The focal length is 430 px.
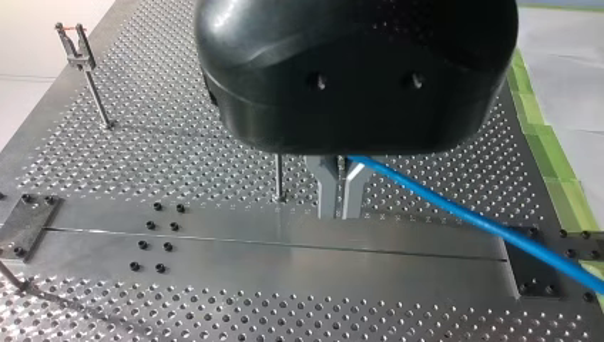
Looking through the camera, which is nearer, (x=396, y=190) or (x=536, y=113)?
(x=396, y=190)

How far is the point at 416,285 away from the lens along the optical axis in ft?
1.676

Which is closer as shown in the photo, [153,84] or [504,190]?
[504,190]

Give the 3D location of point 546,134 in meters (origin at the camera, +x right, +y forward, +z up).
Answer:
(0.383, 0.696, 0.080)

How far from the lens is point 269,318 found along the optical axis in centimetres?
47.8

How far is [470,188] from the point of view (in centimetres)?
61.5

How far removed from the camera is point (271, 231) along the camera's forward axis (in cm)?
55.5

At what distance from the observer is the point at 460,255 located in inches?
21.25

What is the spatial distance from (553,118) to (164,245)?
25.29 inches

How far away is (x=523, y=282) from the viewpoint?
0.511 m

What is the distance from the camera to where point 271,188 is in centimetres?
60.3

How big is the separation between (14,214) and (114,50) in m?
0.394

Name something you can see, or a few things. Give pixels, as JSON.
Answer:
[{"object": "blue cable", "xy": [456, 210]}]

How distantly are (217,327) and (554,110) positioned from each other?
25.51 inches

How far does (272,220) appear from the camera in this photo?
0.567 meters

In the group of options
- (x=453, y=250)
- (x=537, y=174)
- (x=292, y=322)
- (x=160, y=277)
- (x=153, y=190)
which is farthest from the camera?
(x=537, y=174)

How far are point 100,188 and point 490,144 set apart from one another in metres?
0.578

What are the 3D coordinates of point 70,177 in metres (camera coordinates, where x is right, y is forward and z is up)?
(-0.329, 0.605, 0.010)
